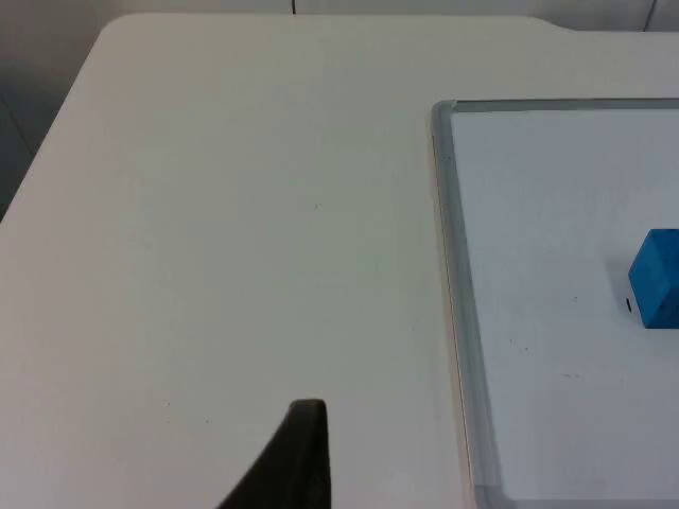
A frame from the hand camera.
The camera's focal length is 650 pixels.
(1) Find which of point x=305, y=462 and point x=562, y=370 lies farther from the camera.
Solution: Point x=562, y=370 is further away.
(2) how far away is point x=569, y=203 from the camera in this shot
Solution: 20.5 inches.
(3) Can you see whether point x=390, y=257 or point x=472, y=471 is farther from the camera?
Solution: Point x=390, y=257 is the farther one.
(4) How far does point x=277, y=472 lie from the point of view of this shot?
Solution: 3.7 inches or so.
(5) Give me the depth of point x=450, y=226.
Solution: I'd say 20.0 inches.
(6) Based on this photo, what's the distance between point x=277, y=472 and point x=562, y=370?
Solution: 14.3 inches
